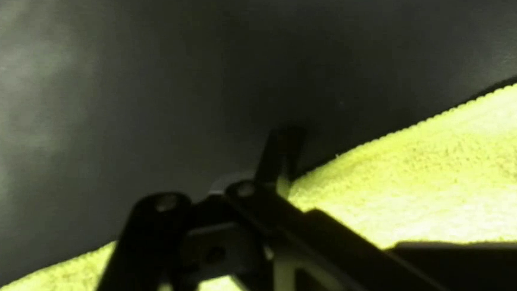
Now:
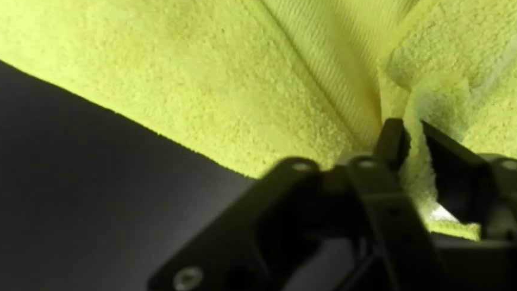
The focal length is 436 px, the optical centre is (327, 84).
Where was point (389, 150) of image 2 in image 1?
on the gripper
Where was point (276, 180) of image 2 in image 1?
on the gripper
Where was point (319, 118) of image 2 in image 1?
out of view
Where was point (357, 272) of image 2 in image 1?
on the gripper
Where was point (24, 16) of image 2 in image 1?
out of view
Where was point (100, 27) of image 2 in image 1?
out of view
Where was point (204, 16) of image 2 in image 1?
out of view
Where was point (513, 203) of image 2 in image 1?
on the gripper
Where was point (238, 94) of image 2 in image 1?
out of view
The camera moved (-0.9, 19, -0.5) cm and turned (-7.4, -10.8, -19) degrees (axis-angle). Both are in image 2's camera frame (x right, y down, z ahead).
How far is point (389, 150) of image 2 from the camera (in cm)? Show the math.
Match in image 1: it moves with the camera, so can't triangulate
Estimated depth ≈ 14.3 cm
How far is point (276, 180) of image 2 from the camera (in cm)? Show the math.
Match in image 1: it moves with the camera, so can't triangulate
Estimated depth ≈ 11.6 cm
